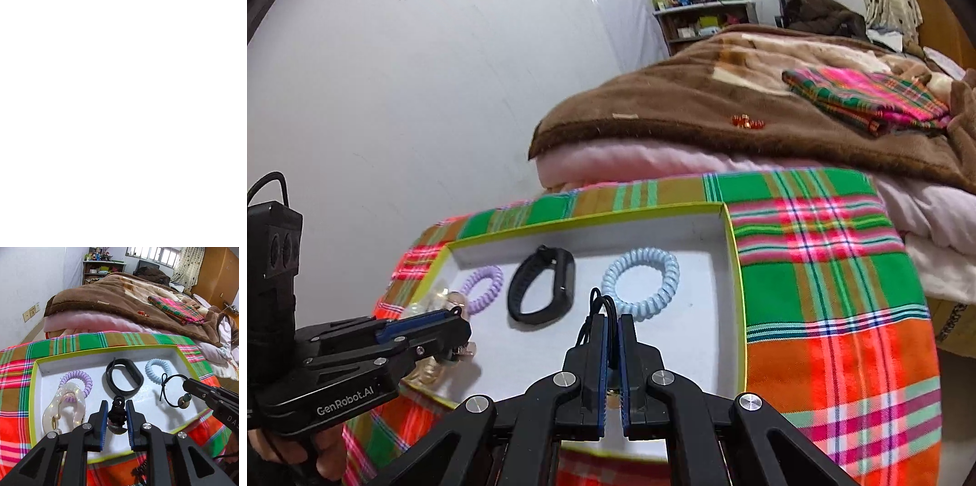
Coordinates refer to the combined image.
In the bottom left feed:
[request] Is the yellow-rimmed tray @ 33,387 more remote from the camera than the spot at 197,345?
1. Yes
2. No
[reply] 2.
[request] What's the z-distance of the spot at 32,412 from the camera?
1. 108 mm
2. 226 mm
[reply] 1.
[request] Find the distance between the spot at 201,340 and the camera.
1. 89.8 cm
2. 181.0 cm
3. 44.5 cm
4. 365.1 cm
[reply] 3.
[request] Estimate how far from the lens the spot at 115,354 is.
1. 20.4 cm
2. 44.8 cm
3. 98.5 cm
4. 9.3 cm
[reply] 1.
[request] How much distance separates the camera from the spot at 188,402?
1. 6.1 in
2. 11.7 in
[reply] 1.
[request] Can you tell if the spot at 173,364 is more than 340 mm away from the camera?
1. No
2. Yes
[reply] 1.
